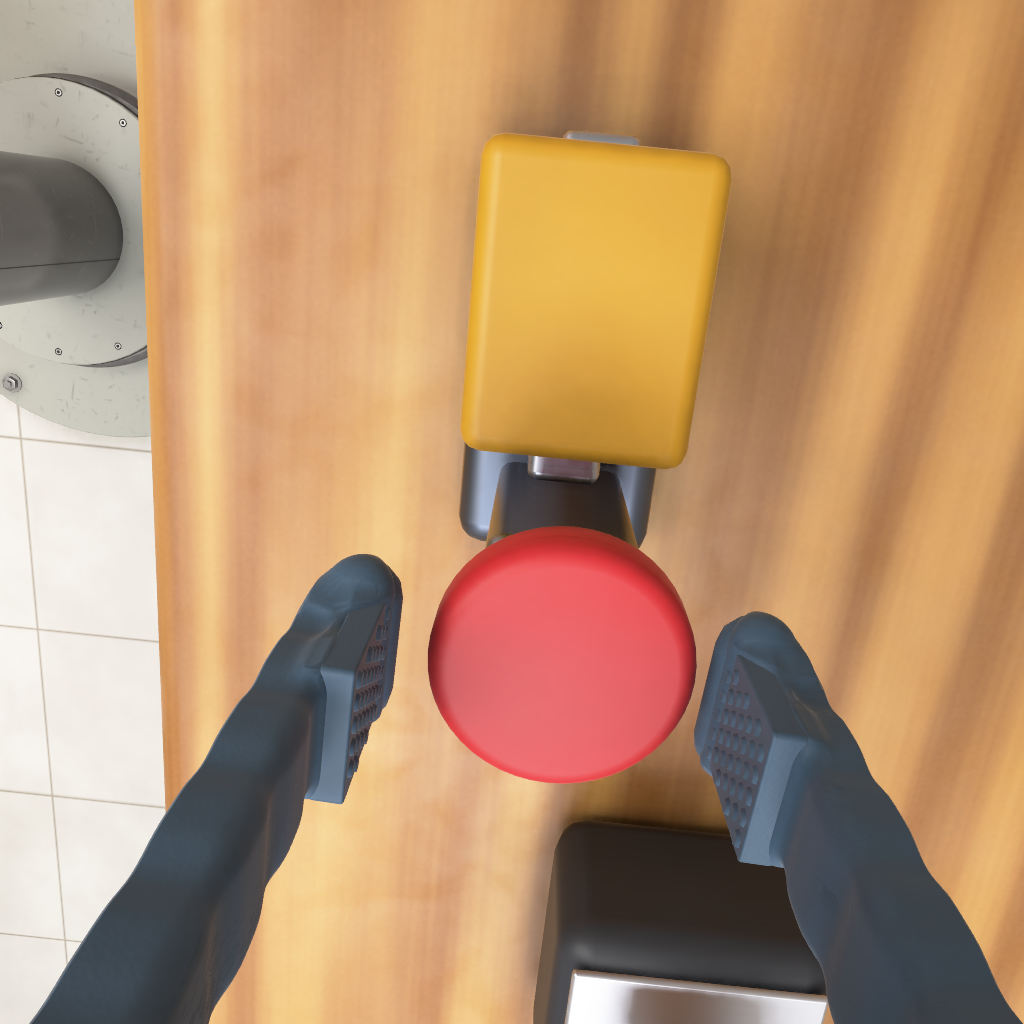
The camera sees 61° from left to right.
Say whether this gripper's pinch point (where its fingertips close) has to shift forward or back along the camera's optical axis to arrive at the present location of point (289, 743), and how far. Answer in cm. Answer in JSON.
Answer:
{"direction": "back", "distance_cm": 5.4}

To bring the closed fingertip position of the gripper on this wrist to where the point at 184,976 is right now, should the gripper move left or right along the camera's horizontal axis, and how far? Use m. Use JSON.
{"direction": "left", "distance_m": 0.040}

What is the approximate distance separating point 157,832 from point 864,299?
9.69 inches

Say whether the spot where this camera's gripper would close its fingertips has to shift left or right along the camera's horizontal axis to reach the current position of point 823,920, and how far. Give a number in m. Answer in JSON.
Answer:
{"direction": "right", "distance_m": 0.035}

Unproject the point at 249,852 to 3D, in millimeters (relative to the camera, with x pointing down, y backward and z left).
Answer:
(40, -102, 31)

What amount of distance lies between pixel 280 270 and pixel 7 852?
1558 millimetres

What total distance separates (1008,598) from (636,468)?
0.143m

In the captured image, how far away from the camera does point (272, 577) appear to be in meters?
0.303

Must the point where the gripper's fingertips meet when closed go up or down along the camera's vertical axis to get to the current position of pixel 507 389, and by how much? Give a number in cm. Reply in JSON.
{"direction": "up", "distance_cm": 5.8}

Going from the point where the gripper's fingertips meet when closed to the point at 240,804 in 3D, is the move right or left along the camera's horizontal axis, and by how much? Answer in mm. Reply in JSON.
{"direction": "left", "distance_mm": 41}

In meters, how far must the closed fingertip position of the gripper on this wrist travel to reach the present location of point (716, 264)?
0.093

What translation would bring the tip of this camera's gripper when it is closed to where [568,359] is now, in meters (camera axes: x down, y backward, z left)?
(-0.064, -0.020, -0.005)

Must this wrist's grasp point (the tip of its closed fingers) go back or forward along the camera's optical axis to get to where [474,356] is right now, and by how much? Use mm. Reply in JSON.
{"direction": "forward", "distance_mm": 21}

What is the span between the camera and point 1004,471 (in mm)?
281

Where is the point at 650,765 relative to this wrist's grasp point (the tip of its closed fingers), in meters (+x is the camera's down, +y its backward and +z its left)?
(0.064, -0.147, -0.044)

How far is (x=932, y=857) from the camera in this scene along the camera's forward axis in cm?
32.9

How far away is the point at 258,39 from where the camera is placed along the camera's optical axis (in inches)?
9.84

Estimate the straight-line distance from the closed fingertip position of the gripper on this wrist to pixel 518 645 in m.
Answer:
0.014

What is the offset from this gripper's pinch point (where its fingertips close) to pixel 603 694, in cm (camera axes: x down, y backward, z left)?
(0.5, 0.9, -1.0)

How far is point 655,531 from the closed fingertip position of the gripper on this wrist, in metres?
0.127
